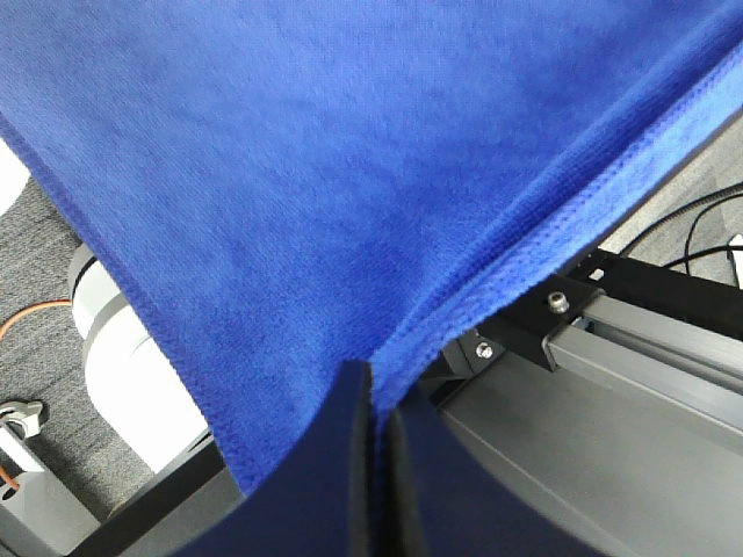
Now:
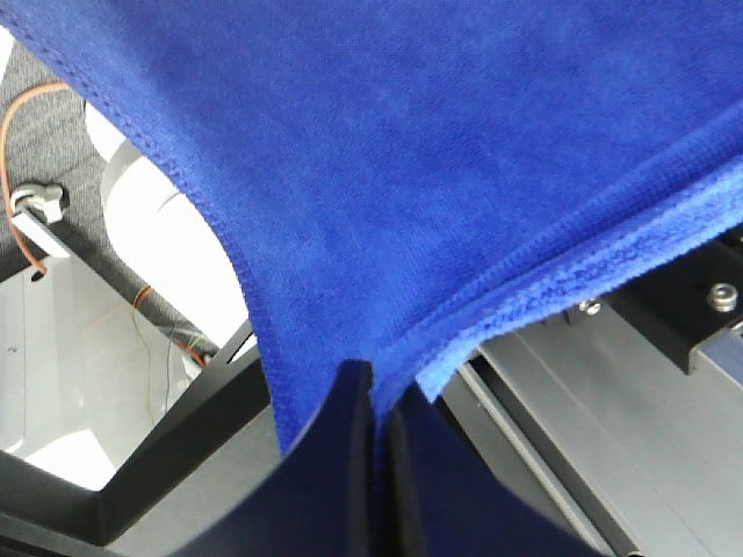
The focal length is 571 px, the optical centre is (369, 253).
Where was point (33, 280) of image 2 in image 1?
[4, 498]
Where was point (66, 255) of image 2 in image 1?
[41, 470]
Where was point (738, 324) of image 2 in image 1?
[575, 320]
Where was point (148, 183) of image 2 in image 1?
[124, 331]
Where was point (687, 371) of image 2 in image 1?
[550, 367]
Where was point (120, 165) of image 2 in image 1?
[101, 320]
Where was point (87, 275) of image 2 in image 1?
[60, 491]
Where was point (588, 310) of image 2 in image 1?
[481, 354]
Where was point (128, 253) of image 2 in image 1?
[103, 403]
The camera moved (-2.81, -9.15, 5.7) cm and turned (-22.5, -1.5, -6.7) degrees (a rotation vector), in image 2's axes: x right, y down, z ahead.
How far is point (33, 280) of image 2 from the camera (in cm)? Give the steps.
Match in image 1: (4, 498)
Lens distortion: small
Corrected for the turn = (4, 498) rotated by (22.5, 1.5, 6.7) degrees = (37, 220)
Parallax in y = 220 − 280 = -60 px
Pixels from centre = 220 − 253 = -33 px
Depth = (focal length × move down − pixels from centre × move ahead) ÷ parallax = (571 × (-9.15) − (-33) × 5.7) ÷ (-60) = (-5224.65 − (-188.1)) ÷ (-60) = -5036.55 ÷ (-60) = 83.9 cm
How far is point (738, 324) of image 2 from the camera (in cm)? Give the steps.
Match in image 1: (575, 320)
Lens distortion: small
Corrected for the turn = (575, 320) rotated by (22.5, 1.5, 6.7) degrees = (601, 117)
Parallax in y = 117 − 324 = -207 px
Pixels from centre = 117 − 253 = -136 px
Depth = (focal length × move down − pixels from centre × move ahead) ÷ parallax = (571 × (-9.15) − (-136) × 5.7) ÷ (-207) = (-5224.65 − (-775.2)) ÷ (-207) = -4449.45 ÷ (-207) = 21.5 cm
